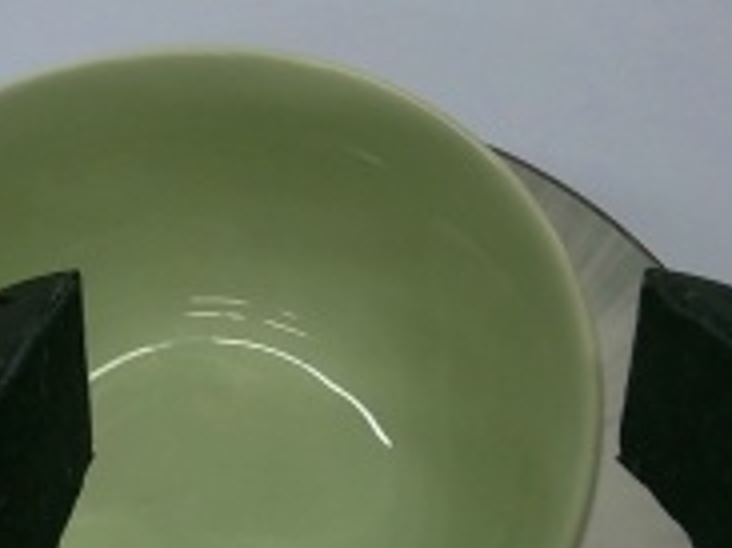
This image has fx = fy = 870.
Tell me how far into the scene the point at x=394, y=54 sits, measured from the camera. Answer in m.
0.258
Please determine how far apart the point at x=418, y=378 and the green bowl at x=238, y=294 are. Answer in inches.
1.6
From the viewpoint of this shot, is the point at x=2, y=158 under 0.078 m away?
No
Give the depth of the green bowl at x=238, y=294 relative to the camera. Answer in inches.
6.9
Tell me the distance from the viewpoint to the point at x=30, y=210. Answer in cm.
15.3
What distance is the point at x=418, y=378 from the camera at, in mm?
162
